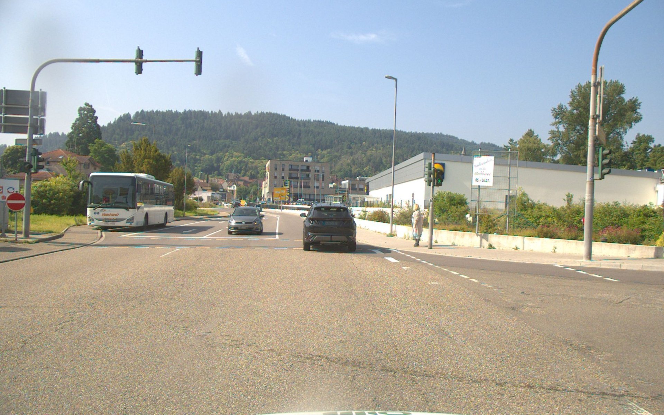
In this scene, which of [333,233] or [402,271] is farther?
[333,233]

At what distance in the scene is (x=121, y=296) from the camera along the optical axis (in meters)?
9.30

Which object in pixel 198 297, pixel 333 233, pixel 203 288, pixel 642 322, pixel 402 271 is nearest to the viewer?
pixel 642 322

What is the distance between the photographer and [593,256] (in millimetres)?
16855

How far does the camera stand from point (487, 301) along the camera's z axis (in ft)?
31.4

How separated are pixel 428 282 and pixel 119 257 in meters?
9.35

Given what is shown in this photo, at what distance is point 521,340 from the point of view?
22.4 ft

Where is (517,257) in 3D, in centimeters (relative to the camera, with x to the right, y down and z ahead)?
(561, 158, 1739)

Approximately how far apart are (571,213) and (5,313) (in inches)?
1542

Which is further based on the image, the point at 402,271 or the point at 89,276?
the point at 402,271

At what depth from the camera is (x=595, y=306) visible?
9079 mm

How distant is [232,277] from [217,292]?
2248 millimetres

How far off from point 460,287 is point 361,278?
229 cm

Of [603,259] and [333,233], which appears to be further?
[333,233]

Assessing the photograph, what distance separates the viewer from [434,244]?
2328 cm

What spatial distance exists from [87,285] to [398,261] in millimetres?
8789

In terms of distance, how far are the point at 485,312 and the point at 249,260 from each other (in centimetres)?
871

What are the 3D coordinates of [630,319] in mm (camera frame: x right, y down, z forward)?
(4228, 1585, 8050)

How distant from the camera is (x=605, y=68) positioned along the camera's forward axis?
51.5 feet

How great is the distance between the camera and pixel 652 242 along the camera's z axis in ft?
60.0

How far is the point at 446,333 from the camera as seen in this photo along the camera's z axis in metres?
7.14

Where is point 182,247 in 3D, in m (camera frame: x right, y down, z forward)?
(-5.63, 1.49, 20.32)

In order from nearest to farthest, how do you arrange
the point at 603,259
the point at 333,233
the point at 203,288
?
the point at 203,288 < the point at 603,259 < the point at 333,233
